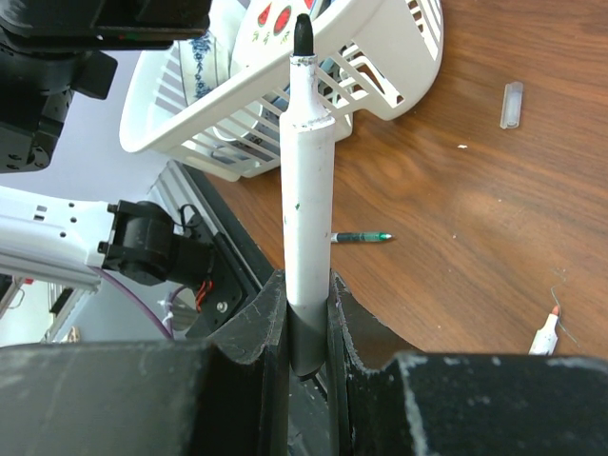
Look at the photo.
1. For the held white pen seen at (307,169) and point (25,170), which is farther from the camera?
point (25,170)
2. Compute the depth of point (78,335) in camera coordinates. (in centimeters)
74cm
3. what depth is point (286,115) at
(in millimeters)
82mm
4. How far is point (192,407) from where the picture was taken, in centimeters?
3cm
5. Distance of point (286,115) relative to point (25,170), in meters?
0.24m
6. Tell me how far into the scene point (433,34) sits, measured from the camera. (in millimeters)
353mm
